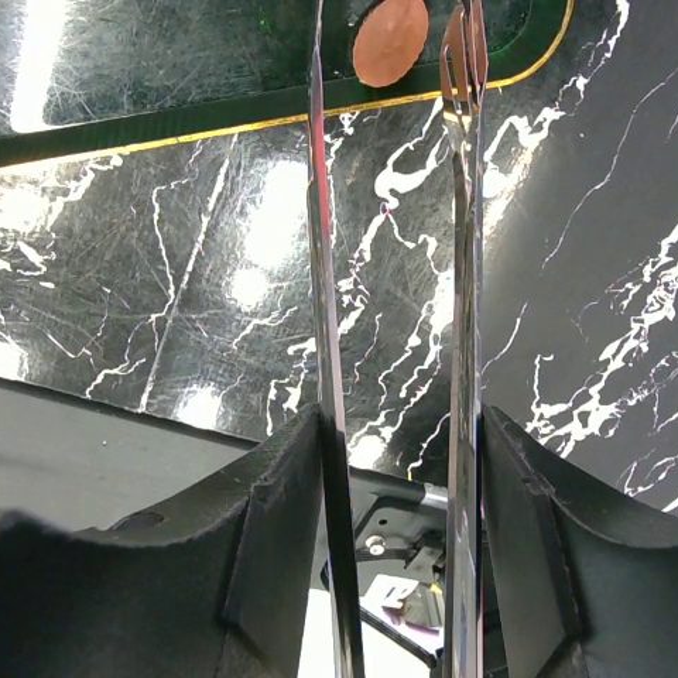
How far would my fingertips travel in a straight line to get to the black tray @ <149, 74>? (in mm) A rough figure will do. around 184 millimetres
